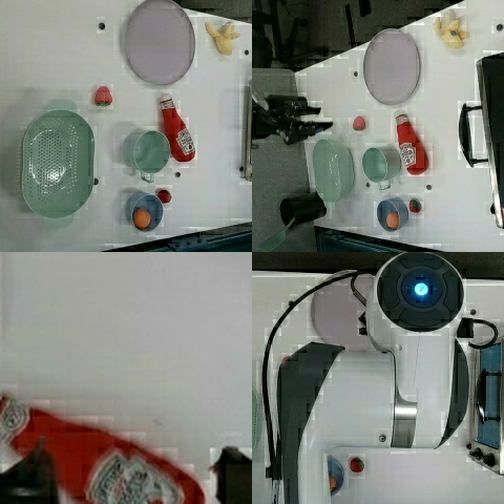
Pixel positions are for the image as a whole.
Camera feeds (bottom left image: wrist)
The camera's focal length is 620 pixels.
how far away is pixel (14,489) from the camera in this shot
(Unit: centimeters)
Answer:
13.1 centimeters.
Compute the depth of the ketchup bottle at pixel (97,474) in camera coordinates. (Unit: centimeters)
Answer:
50.1 centimeters.
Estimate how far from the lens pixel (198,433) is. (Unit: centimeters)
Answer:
53.4 centimeters.
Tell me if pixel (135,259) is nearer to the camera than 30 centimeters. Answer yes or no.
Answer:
No.
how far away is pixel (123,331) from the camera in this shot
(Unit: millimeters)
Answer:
524 millimeters.
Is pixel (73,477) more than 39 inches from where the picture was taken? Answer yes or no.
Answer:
No.
